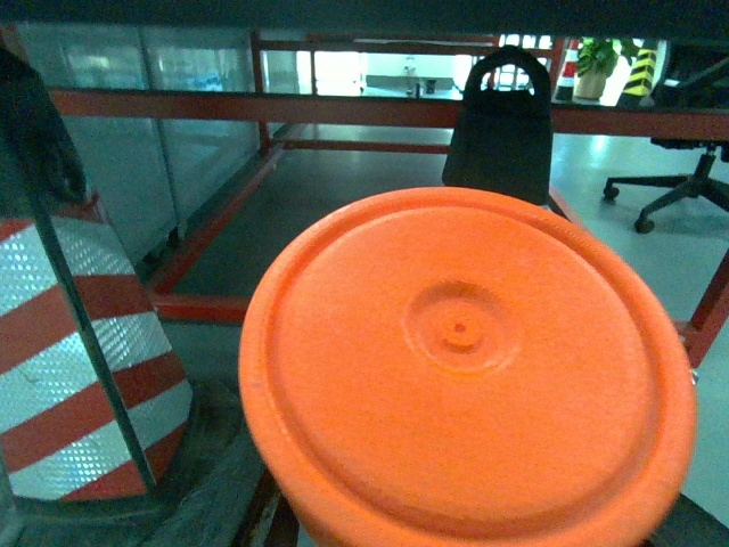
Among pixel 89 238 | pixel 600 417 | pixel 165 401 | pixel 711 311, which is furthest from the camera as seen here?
pixel 711 311

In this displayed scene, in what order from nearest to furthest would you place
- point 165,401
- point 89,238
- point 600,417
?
point 600,417 < point 89,238 < point 165,401

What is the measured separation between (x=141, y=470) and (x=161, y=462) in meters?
0.039

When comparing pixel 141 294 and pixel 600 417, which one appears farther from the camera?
pixel 141 294

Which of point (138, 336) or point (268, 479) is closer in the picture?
point (268, 479)

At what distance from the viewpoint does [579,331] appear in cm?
6.3

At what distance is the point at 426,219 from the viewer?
6.7 cm

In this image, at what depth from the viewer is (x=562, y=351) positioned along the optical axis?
0.063 metres

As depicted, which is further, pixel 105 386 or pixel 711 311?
pixel 711 311

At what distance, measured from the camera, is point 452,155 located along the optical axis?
0.545m

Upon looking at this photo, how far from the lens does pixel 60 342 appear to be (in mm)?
526

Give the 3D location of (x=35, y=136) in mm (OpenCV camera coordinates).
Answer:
(-342, -149, 466)

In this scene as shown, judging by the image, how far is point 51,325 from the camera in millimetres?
516

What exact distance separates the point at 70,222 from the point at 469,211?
561 millimetres

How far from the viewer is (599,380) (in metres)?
0.061

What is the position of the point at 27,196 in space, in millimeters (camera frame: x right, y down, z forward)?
(-346, -86, 460)

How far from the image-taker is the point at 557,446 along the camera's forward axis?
60 mm

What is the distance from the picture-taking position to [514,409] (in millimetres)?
61

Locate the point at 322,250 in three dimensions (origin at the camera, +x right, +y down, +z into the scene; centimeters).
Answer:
(-0.7, -0.5, 6.7)

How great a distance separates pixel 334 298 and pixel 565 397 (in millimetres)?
34

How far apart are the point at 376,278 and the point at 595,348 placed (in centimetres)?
3.2
